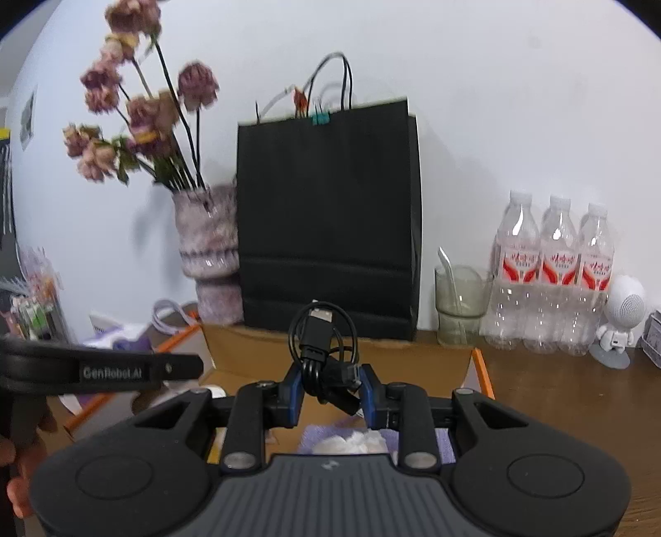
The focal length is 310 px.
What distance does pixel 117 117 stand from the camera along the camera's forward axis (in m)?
0.59

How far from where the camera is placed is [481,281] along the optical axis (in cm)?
39.6

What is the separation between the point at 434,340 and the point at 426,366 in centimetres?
16.5

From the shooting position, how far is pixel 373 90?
385 mm

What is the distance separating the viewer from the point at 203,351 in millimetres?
367

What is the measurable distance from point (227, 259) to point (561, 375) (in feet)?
1.73

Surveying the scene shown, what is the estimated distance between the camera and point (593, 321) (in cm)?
33.9

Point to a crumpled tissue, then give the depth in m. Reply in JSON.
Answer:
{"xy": [351, 444], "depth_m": 0.192}

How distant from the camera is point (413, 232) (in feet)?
1.11

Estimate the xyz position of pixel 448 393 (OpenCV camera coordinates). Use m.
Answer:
(0.126, 0.103, 0.304)

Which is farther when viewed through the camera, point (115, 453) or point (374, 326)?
point (374, 326)

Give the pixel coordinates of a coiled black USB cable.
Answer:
(320,351)

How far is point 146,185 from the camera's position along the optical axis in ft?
2.06

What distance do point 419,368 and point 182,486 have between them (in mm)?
287

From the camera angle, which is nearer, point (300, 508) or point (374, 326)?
point (300, 508)

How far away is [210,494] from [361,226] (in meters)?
0.34

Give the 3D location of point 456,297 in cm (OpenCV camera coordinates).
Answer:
(16.9, -0.1, 39.3)

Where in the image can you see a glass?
[461,306]

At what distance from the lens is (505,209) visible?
38.1 cm

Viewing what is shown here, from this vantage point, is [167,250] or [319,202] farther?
[167,250]
